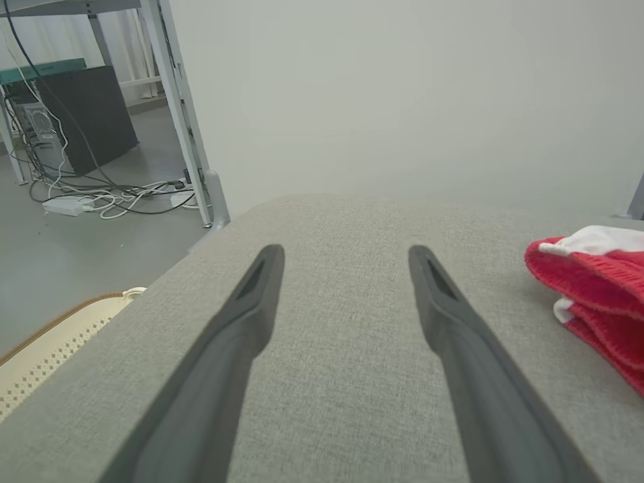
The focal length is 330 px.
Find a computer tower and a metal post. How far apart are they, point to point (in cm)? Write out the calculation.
Computer tower: at (86, 89), depth ≈ 156.0 cm
Metal post: at (92, 17), depth ≈ 160.3 cm
Difference across the image ≈ 39.4 cm
Depth difference = 160.3 − 156.0 = 4.3 cm
Distance = √(difference across the image² + depth difference²) = √(39.4² + 4.3²) = 39.6 cm
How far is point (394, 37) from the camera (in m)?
0.616
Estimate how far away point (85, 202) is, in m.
1.409
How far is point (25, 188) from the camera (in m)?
1.678
